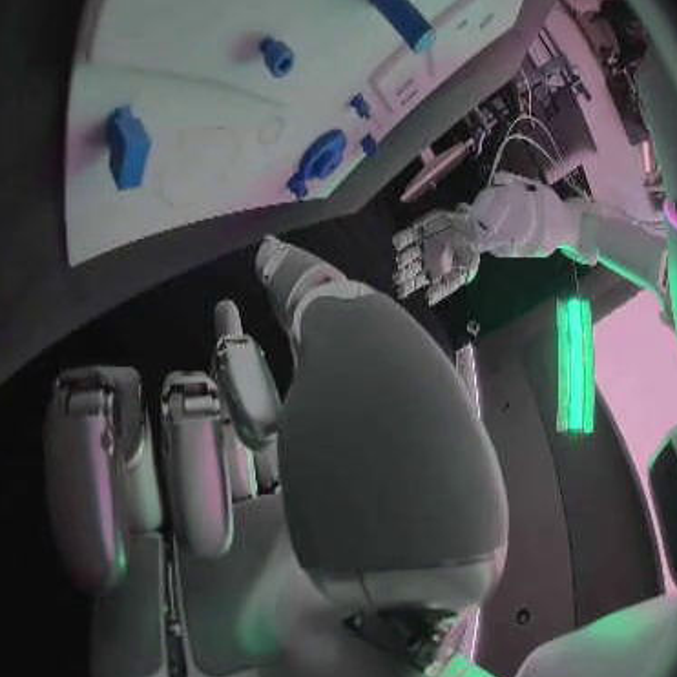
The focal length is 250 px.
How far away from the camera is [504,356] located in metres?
2.253

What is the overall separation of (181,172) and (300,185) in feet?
0.514

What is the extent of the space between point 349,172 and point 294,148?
20.6 centimetres

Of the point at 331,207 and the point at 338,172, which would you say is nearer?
the point at 338,172

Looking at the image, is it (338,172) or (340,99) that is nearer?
(340,99)

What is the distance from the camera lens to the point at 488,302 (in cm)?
254.7

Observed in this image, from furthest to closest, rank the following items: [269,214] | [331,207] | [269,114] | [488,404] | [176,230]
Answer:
[488,404]
[331,207]
[269,214]
[176,230]
[269,114]

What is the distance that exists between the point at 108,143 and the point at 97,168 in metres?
0.014

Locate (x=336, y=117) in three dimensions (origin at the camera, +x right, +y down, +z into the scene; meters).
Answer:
(0.004, -0.176, 0.210)

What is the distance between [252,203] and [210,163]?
104 mm

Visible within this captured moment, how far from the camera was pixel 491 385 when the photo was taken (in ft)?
6.871

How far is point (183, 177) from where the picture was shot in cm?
13.1

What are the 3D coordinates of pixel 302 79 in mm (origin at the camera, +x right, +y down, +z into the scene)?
(-19, -143, 133)

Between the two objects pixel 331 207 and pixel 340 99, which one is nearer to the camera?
pixel 340 99

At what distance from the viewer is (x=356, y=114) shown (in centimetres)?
22.7

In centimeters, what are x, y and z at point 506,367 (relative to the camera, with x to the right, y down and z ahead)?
(165.0, 21.1, 212.8)

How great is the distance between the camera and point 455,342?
2731mm

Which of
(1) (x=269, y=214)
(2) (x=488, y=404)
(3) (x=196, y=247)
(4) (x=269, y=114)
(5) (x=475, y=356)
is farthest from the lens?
(5) (x=475, y=356)

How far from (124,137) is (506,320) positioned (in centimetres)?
320.1

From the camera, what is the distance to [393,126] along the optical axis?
0.324 meters

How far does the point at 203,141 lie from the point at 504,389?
2.477 meters

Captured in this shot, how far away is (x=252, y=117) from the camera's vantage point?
13.5cm

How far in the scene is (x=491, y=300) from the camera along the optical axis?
2.533m
